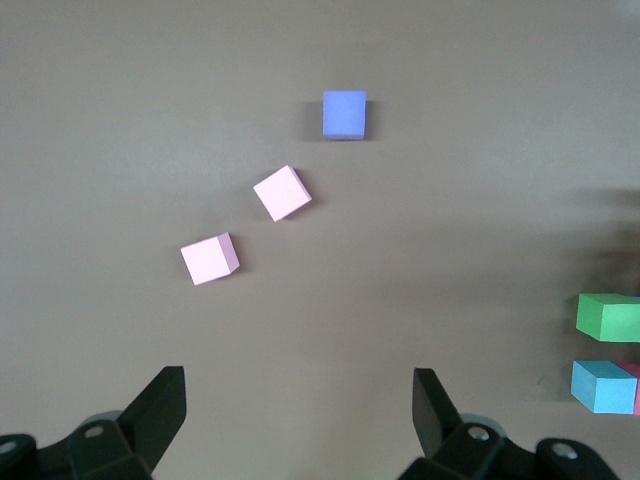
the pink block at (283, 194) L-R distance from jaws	5 cm left
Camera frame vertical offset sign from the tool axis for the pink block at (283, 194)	up
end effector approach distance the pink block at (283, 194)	41 cm
